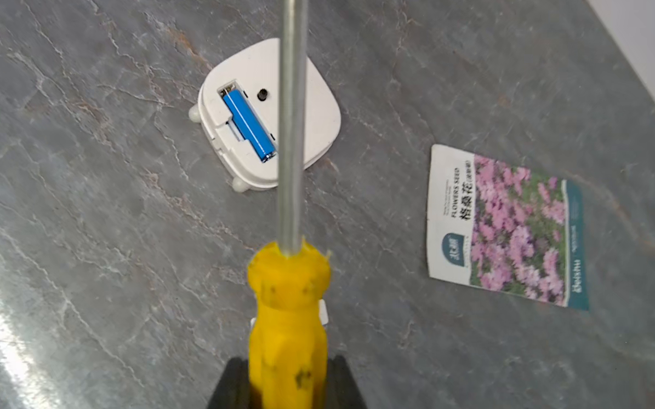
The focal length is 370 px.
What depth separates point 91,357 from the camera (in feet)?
0.731

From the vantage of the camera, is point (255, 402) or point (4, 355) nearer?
point (255, 402)

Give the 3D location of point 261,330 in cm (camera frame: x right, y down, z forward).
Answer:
(-1.4, 2.4, 7.9)

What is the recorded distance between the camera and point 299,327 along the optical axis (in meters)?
0.077

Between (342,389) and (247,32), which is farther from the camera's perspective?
(247,32)

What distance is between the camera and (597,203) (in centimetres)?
42.1

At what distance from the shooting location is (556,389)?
0.362 meters

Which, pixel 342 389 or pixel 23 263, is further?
pixel 23 263

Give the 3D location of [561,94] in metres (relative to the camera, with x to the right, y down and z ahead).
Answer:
(0.250, -0.114, 0.429)

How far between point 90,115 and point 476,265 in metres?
0.331

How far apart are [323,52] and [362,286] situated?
188 mm

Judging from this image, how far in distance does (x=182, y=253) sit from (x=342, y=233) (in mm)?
124

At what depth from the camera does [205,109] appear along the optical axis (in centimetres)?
23.4

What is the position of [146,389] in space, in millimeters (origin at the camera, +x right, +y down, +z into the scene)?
(-117, 110, 233)

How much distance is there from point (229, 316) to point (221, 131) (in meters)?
0.121

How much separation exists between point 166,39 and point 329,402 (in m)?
0.275

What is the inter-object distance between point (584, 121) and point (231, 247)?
40.4 cm

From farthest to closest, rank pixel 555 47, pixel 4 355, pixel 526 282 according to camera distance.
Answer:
pixel 555 47, pixel 526 282, pixel 4 355

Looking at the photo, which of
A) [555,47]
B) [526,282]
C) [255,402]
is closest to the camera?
[255,402]

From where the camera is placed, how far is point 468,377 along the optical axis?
32.8cm

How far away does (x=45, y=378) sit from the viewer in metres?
0.212

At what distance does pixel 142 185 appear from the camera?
0.810 ft

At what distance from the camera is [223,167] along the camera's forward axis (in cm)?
27.1
